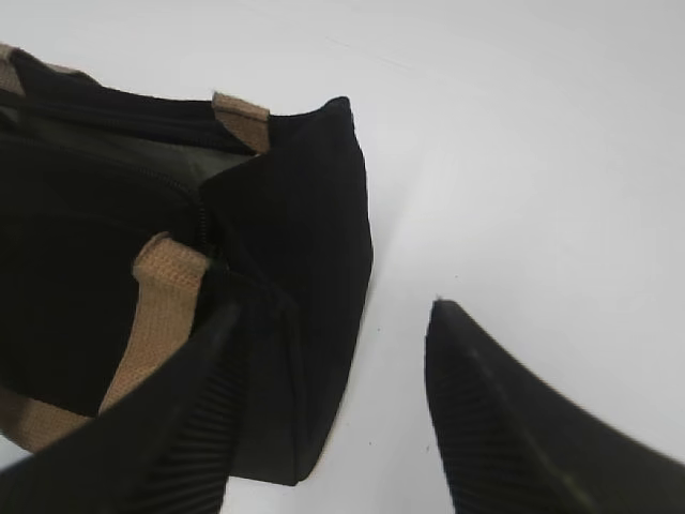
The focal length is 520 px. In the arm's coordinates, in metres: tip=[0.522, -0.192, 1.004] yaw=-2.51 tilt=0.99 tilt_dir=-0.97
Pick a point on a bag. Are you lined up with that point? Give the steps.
Bag: at (186, 252)
Going straight down, the gripper lands at: (321, 481)
Offset right in the picture ≈ -0.051 m
Offset up in the picture ≈ 0.054 m
Picture right, in the arm's axes = (cos(yaw), sin(yaw)) = (cos(-2.51), sin(-2.51)) = (-0.807, -0.590)
Picture up, in the arm's axes = (-sin(yaw), cos(yaw)) = (0.590, -0.807)
Move = offset right · picture right + offset up · picture up = -0.051 · (-0.807, -0.590) + 0.054 · (0.590, -0.807) = (0.073, -0.013) m
Target = tip + move = (0.522, -0.192) + (0.073, -0.013) = (0.595, -0.205) m
Distance to move = √(0.073² + (-0.013)²) = 0.074 m
Lined up (within 0.02 m)? 0.074 ≥ 0.02, so no
